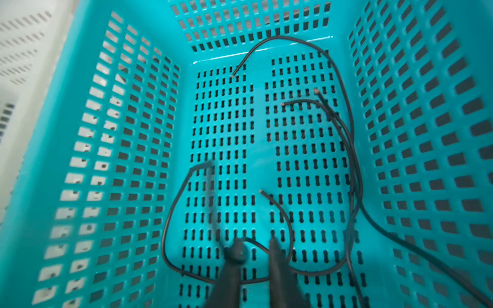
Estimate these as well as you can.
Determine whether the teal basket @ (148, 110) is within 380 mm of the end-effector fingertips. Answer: Yes
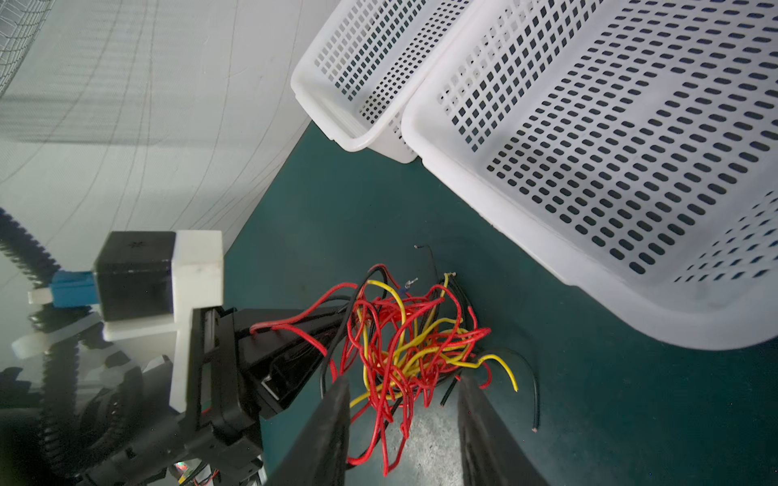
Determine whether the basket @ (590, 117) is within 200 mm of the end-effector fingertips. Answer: No
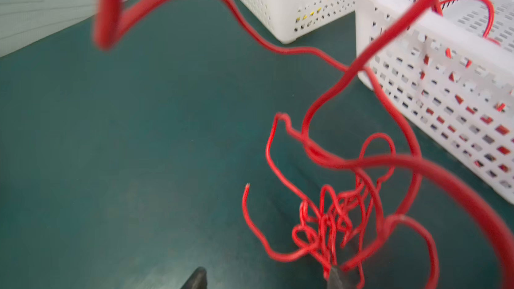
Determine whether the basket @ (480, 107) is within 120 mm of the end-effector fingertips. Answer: No
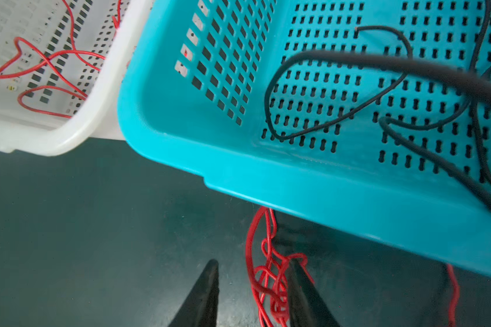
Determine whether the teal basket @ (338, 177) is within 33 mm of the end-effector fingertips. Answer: No
